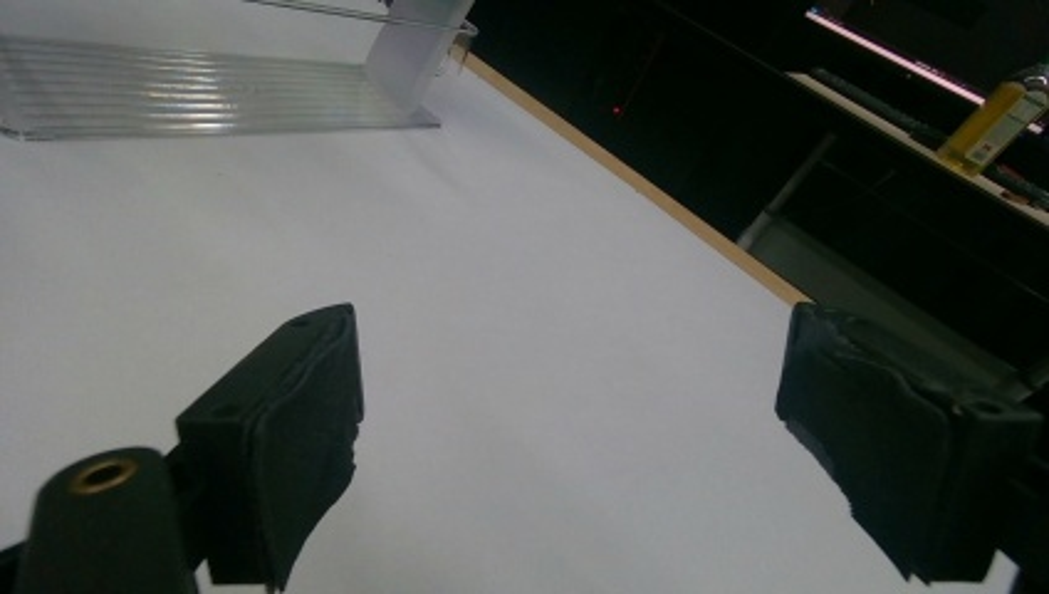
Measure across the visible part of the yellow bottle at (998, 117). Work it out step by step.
Physical size ≈ 7.9 cm
Endpoints: (985, 102), (1015, 135)
Apparent size = √((1015 − 985)² + (135 − 102)²) = 45 px
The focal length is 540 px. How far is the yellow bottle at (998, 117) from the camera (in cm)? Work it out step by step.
Depth = focal length × physical size / apparent size = 540 × 7.9 / 45 = 94.8 cm
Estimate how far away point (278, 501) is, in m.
0.065
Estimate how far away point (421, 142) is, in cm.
37.4
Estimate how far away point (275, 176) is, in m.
0.277
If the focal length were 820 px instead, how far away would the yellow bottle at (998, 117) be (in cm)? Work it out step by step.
Depth = focal length × physical size / apparent size = 820 × 7.9 / 45 = 144.0 cm
